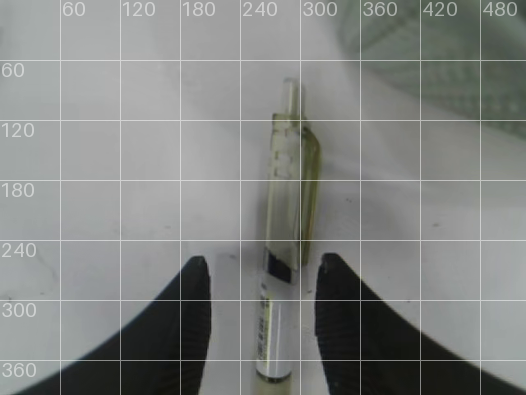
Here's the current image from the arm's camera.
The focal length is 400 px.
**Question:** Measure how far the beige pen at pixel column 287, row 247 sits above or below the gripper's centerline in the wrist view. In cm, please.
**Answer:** up 0.2cm

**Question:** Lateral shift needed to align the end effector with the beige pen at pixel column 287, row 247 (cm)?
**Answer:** right 0.9cm

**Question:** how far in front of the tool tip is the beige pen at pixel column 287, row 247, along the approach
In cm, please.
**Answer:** 0.7cm

